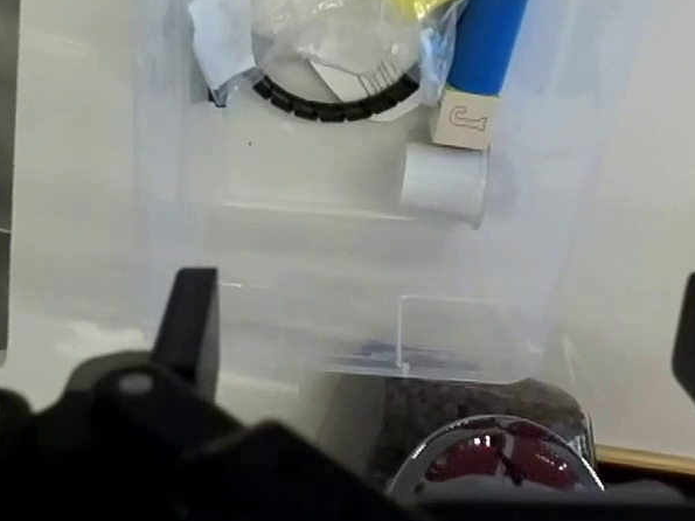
In reality, the white cylinder located at (446,172) is 1.7 inches wide.
